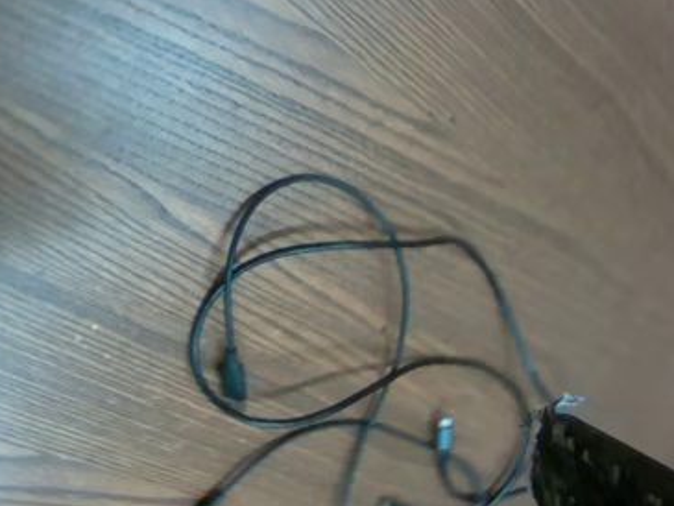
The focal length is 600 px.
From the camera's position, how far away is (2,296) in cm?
28.6

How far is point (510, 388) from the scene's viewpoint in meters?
0.503

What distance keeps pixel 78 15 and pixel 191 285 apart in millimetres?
155

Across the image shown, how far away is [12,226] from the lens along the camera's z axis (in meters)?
0.279

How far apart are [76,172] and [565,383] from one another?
1.412 ft

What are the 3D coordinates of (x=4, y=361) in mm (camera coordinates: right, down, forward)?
(-174, 57, 296)

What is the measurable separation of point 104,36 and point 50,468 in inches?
9.43

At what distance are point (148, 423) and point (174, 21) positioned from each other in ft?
0.752

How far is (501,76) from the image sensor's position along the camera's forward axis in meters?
0.407

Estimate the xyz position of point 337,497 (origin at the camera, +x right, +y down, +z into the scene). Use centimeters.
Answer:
(-0.2, 17.6, 44.4)

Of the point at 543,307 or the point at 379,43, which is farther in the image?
the point at 543,307

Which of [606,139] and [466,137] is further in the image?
[606,139]

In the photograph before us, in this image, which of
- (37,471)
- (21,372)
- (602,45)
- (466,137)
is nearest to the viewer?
(21,372)

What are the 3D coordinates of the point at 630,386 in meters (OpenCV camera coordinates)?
(0.259, 0.119, 0.584)

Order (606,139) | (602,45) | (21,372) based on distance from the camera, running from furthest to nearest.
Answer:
(606,139)
(602,45)
(21,372)

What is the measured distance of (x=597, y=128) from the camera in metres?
0.467

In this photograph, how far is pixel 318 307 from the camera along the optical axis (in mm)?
387

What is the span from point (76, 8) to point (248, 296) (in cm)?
18.4

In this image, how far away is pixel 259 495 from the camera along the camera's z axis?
1.337ft

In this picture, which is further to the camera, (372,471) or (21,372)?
(372,471)

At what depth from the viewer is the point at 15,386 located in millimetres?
303

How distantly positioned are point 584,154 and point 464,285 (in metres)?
0.135

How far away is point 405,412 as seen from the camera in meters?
0.453
